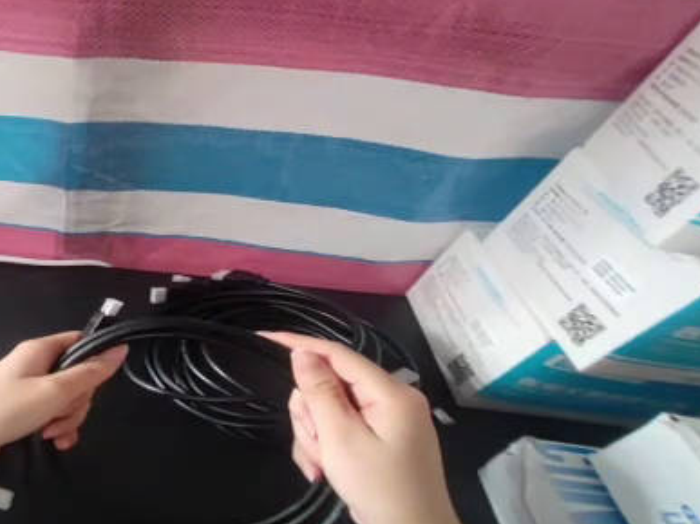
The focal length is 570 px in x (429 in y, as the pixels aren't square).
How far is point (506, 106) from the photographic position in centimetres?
41.3

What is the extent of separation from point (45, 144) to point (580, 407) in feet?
1.379

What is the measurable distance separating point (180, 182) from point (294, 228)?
0.353 feet

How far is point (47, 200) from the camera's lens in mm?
385

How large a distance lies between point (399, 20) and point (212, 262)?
10.48 inches

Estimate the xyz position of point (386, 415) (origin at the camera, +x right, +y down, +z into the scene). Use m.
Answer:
(0.013, 0.087, 0.278)

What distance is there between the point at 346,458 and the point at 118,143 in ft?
0.917

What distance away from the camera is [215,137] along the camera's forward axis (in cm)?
38.7

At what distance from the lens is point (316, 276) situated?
521mm

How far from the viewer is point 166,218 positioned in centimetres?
44.2

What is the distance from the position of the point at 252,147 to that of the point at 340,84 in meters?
0.076

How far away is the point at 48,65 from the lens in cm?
29.3

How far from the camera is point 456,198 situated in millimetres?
481

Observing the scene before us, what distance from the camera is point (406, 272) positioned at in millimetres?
554

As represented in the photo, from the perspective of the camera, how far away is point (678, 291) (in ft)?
1.147

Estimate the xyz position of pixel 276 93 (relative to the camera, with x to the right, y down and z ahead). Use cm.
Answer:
(-4.2, -14.1, 36.5)

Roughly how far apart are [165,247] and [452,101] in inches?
9.77

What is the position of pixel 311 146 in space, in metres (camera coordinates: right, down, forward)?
(-0.024, -0.105, 0.409)
